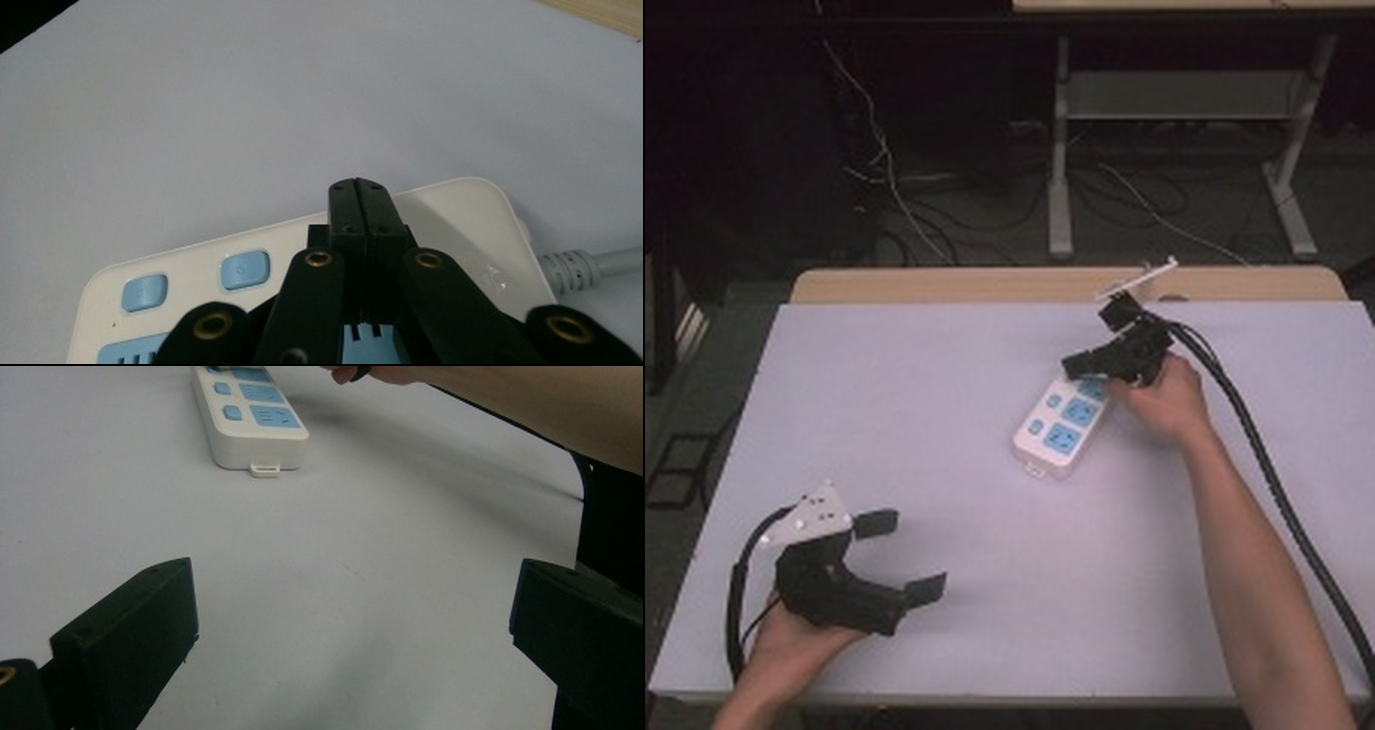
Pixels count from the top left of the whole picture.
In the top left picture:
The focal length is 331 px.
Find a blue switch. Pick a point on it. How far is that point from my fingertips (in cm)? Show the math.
Where the fingertips would meet: pixel (347, 200), depth ≈ 11.2 cm
Blue switch: pixel (244, 270), depth ≈ 11.6 cm
Ahead = object depth − fingertip depth = 11.6 − 11.2 = 0.4 cm
Right of the fingertips ≈ -3.6 cm
Down from the fingertips ≈ 2.5 cm
Distance = √(ahead² + right² + down²) = √(0.4² + (-3.6)² + 2.5²) = 4.4 cm
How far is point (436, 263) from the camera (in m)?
0.069
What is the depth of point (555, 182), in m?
0.129
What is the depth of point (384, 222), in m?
0.078
